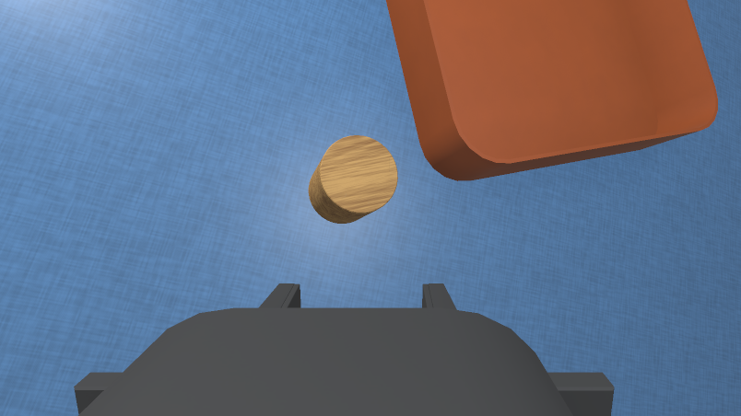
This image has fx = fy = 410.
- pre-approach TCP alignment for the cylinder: 0.009 m to the left; 0.029 m up
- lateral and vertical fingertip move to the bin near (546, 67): 0.135 m to the right; 0.098 m up
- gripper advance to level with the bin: 0.209 m
